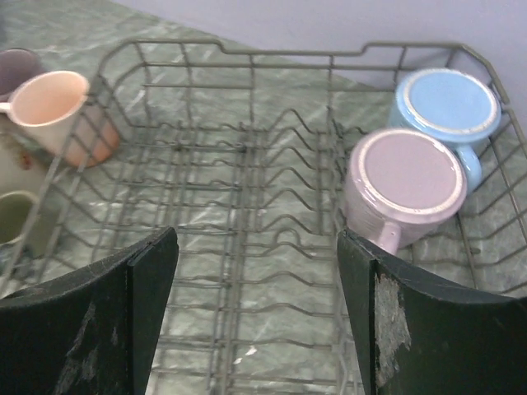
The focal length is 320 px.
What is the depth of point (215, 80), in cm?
49.1
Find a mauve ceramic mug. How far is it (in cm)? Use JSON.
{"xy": [405, 187], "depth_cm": 27.8}
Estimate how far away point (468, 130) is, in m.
0.309
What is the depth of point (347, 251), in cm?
13.6
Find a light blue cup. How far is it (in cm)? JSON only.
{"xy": [443, 103], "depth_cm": 32.7}
